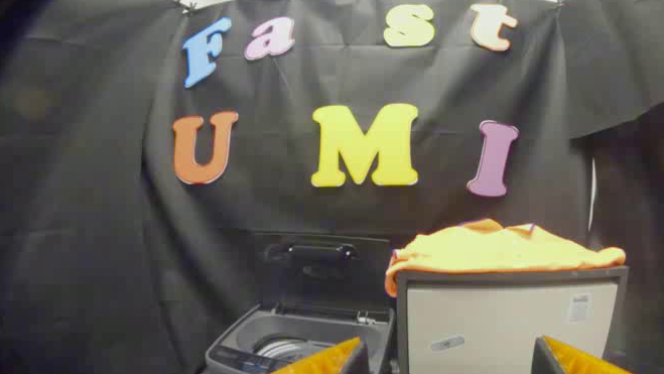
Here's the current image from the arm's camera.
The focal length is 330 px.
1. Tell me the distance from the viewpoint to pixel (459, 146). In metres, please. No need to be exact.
~1.02 metres
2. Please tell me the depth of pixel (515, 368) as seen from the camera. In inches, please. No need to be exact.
~15 inches
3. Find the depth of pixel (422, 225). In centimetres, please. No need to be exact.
~104 centimetres
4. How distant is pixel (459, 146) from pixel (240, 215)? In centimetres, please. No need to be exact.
~85 centimetres
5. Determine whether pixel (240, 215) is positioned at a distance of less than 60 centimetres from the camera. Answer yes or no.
No
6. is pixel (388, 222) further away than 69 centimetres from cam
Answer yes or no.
Yes
